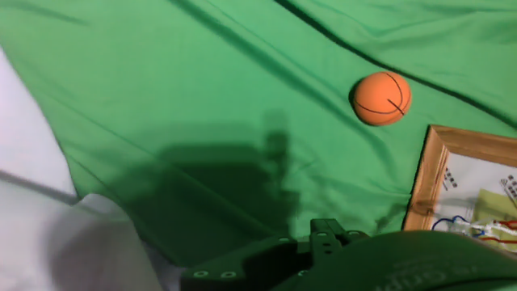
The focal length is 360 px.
The ball at (383, 91) is roughly 2.3in across.
The depth at the ball at (383, 91) is 15.2in.
